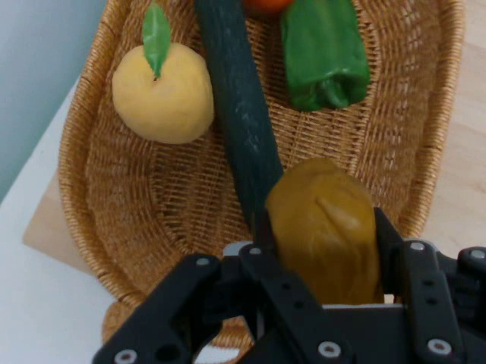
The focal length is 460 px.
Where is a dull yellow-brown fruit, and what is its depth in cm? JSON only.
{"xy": [325, 230], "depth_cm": 16.6}
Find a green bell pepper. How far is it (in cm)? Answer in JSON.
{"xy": [323, 49], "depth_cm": 34.4}
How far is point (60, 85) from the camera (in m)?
0.425
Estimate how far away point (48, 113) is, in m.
0.422
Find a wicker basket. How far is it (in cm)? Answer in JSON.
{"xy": [114, 205], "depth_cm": 37.5}
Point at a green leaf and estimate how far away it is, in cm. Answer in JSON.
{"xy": [156, 38], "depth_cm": 34.1}
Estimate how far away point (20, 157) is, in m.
0.415
